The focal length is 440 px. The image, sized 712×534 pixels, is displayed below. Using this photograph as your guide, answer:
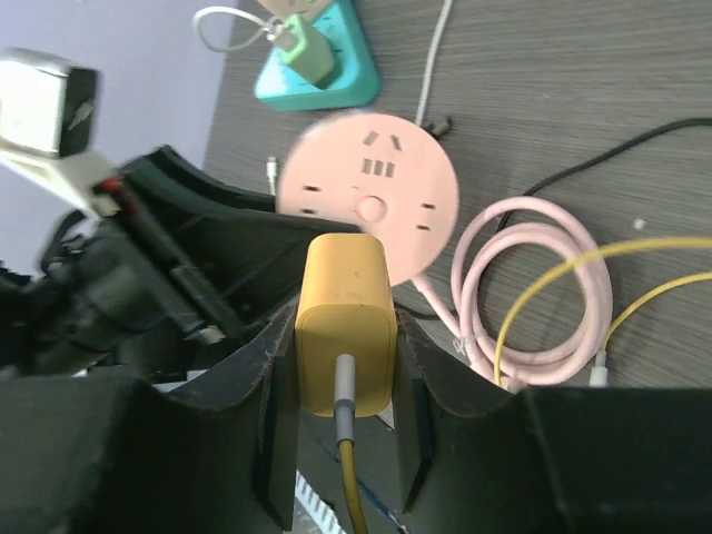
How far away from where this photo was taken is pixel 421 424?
3.28 inches

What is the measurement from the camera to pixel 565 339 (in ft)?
0.792

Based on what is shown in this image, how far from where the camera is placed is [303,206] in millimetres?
234

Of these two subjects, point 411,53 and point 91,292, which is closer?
point 91,292

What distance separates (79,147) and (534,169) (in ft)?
0.815

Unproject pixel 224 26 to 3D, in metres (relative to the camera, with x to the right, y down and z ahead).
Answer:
(-0.196, -0.352, 0.633)

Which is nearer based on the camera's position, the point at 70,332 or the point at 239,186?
the point at 70,332

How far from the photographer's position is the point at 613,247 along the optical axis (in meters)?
0.226

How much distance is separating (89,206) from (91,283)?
0.147ft

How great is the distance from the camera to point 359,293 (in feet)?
0.389

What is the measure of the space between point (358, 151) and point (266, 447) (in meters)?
0.171

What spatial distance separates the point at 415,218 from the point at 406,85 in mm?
153

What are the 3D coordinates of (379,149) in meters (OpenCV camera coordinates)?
(0.012, -0.061, 0.227)

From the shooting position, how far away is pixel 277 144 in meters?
0.491

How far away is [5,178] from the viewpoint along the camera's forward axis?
1.855 feet

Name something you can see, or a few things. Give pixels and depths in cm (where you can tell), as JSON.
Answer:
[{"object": "coiled pink cable", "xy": [533, 235]}, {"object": "plug", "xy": [345, 309], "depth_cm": 11.5}]

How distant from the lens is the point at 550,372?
23.6 centimetres
